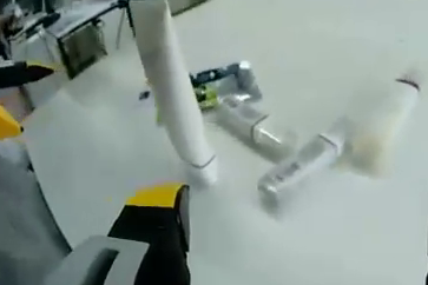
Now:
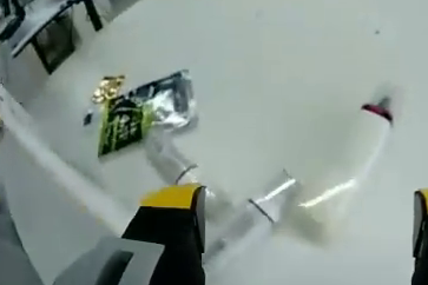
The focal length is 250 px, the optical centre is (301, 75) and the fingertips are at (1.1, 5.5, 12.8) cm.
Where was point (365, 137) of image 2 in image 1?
[396, 105]
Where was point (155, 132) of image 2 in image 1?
[222, 102]
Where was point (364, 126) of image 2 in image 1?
[395, 98]
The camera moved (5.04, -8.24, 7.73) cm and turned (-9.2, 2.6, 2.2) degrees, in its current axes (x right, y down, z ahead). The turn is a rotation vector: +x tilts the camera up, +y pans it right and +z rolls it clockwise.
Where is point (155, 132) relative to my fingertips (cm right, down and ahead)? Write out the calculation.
Same point in image 1: (222, 102)
Lens distortion: too large to triangulate
Depth ~ 26.3 cm
Right of the camera ~ -18.0 cm
Down from the camera ~ 6.9 cm
Offset = (right, down, depth) - fingertips = (-18.0, 6.9, 26.3) - (1.1, 5.5, 12.8) = (-19.1, 1.4, 13.5) cm
Would closing now pinch that exact spot? no
